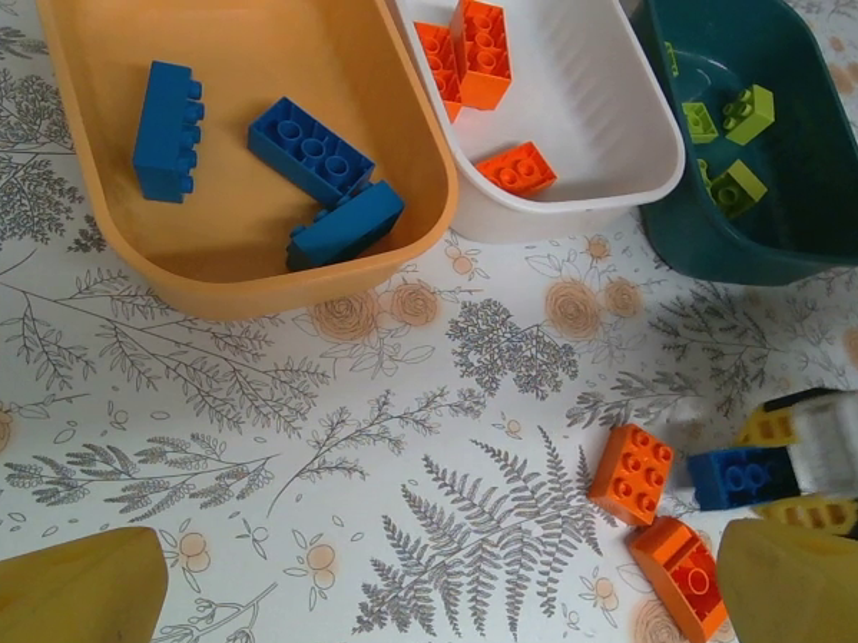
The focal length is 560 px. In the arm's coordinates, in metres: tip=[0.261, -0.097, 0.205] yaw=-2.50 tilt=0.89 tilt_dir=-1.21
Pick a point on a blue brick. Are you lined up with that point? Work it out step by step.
Blue brick: pixel (172, 108)
Where the gripper would land if lowered straight down: (310, 565)
Gap right in the image ≈ -0.087 m
Gap up in the image ≈ 0.214 m
Image right, in the arm's axes = (cos(yaw), sin(yaw)) = (cos(-2.50), sin(-2.50)) = (-0.801, -0.598)
Image up, in the arm's axes = (-sin(yaw), cos(yaw)) = (0.598, -0.801)
Move = gap right * image right + gap up * image up = -0.087 * (-0.801, -0.598) + 0.214 * (0.598, -0.801) = (0.198, -0.119) m
New position = tip + move = (0.261, -0.097) + (0.198, -0.119) = (0.459, -0.216) m
Length of the move = sqrt(0.198^2 + (-0.119)^2) = 0.231 m
Lined up (within 0.02 m)? 0.231 >= 0.02, so no
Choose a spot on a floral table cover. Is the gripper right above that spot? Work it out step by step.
Floral table cover: pixel (360, 471)
Where the gripper would land if lowered straight down: (310, 565)
Gap right in the image ≈ 0.022 m
Gap up in the image ≈ 0.045 m
Image right, in the arm's axes = (cos(yaw), sin(yaw)) = (cos(-2.50), sin(-2.50)) = (-0.801, -0.598)
Image up, in the arm's axes = (-sin(yaw), cos(yaw)) = (0.598, -0.801)
Move = gap right * image right + gap up * image up = 0.022 * (-0.801, -0.598) + 0.045 * (0.598, -0.801) = (0.009, -0.049) m
New position = tip + move = (0.261, -0.097) + (0.009, -0.049) = (0.270, -0.146) m
Length of the move = sqrt(0.009^2 + (-0.049)^2) = 0.050 m
Lined up (within 0.02 m)? 0.050 >= 0.02, so no
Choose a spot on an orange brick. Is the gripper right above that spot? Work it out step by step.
Orange brick: pixel (633, 469)
Where the gripper would land if lowered straight down: (310, 565)
Gap right in the image ≈ 0.174 m
Gap up in the image ≈ 0.049 m
Image right, in the arm's axes = (cos(yaw), sin(yaw)) = (cos(-2.50), sin(-2.50)) = (-0.801, -0.598)
Image up, in the arm's axes = (-sin(yaw), cos(yaw)) = (0.598, -0.801)
Move = gap right * image right + gap up * image up = 0.174 * (-0.801, -0.598) + 0.049 * (0.598, -0.801) = (-0.110, -0.143) m
New position = tip + move = (0.261, -0.097) + (-0.110, -0.143) = (0.151, -0.240) m
Length of the move = sqrt((-0.110)^2 + (-0.143)^2) = 0.180 m
Lined up (within 0.02 m)? 0.180 >= 0.02, so no
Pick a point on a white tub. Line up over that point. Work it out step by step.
White tub: pixel (583, 99)
Where the gripper would land if lowered straight down: (310, 565)
Gap right in the image ≈ 0.173 m
Gap up in the image ≈ 0.314 m
Image right, in the arm's axes = (cos(yaw), sin(yaw)) = (cos(-2.50), sin(-2.50)) = (-0.801, -0.598)
Image up, in the arm's axes = (-sin(yaw), cos(yaw)) = (0.598, -0.801)
Move = gap right * image right + gap up * image up = 0.173 * (-0.801, -0.598) + 0.314 * (0.598, -0.801) = (0.049, -0.355) m
New position = tip + move = (0.261, -0.097) + (0.049, -0.355) = (0.310, -0.452) m
Length of the move = sqrt(0.049^2 + (-0.355)^2) = 0.358 m
Lined up before moving (within 0.02 m)? 0.358 >= 0.02, so no
